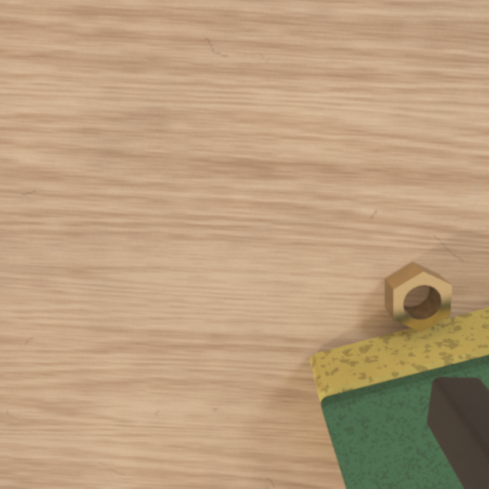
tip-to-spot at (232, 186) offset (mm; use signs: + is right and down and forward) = 2, -35, 65
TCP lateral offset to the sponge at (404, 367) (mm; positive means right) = 57
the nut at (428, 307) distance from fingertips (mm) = 94
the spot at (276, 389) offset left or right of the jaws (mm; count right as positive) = 19
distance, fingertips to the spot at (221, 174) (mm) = 76
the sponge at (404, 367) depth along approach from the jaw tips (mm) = 44
